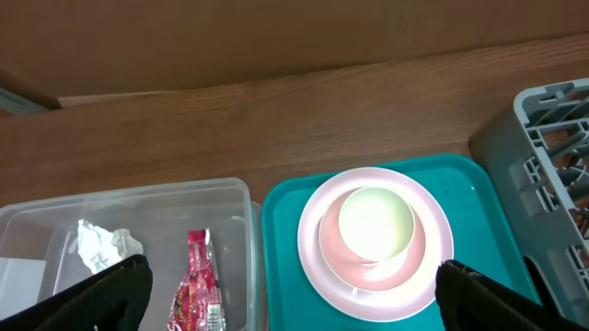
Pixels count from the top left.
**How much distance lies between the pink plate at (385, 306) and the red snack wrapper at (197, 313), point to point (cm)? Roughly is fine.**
22

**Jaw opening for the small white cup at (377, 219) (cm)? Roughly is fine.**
7

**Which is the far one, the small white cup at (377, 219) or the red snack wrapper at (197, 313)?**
red snack wrapper

